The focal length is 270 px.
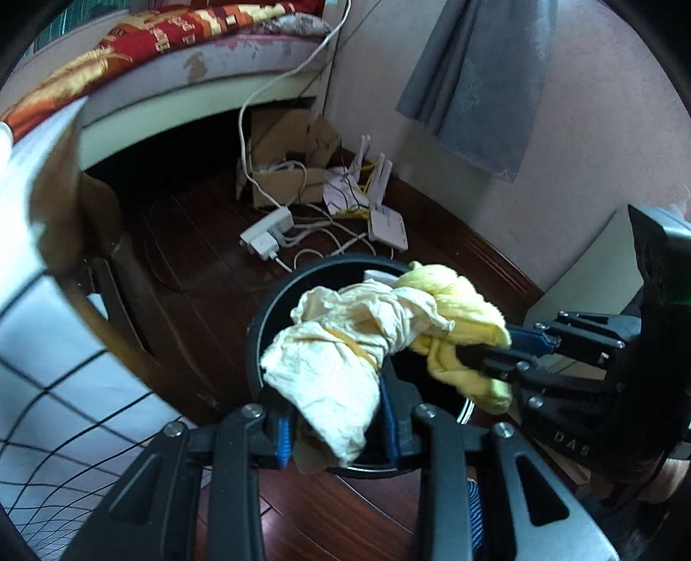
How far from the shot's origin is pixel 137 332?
34.9 centimetres

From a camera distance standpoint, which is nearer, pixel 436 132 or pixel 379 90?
pixel 436 132

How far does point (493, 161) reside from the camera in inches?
15.33

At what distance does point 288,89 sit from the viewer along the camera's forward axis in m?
0.609

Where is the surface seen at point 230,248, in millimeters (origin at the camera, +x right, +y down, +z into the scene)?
(-259, -110, 594)

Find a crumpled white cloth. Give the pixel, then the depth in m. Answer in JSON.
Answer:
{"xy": [340, 345], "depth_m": 0.095}

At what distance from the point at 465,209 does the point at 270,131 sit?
25.81 inches

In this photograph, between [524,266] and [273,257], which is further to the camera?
[524,266]

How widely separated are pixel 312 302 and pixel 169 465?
0.090 m

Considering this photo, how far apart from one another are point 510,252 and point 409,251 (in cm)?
30.8

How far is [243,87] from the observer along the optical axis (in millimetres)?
503

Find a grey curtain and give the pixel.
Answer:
[475, 77]

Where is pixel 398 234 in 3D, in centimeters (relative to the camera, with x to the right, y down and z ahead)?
(16.2, -16.0, 67.8)

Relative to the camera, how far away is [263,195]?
633 mm

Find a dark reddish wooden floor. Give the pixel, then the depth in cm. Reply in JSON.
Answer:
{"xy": [202, 241], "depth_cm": 59.3}

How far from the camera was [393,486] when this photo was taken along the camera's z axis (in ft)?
1.196

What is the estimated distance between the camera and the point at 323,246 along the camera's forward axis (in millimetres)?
638

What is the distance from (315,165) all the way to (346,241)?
0.874 feet

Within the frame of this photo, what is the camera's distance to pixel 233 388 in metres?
0.421

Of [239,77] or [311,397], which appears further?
[239,77]
